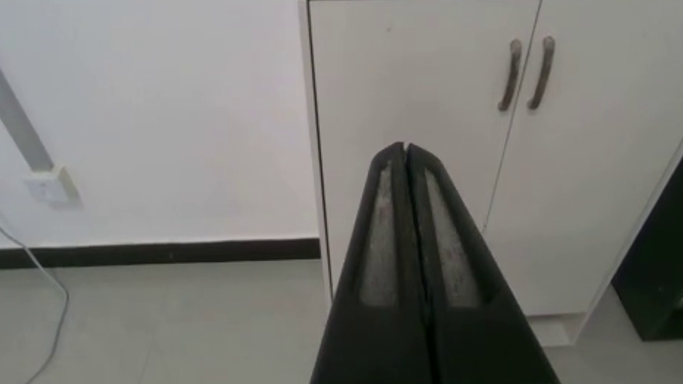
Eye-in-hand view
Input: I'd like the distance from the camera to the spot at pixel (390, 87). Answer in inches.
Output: 20.7 in from the camera.
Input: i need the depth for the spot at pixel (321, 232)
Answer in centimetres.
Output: 67.7 cm from the camera.
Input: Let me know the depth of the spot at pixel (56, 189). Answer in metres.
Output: About 0.968 m from the camera.
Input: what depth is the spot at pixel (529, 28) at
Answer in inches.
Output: Around 19.3 in.
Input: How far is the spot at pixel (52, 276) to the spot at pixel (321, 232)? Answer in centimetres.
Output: approx 80.3 cm
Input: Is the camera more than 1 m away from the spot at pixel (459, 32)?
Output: no
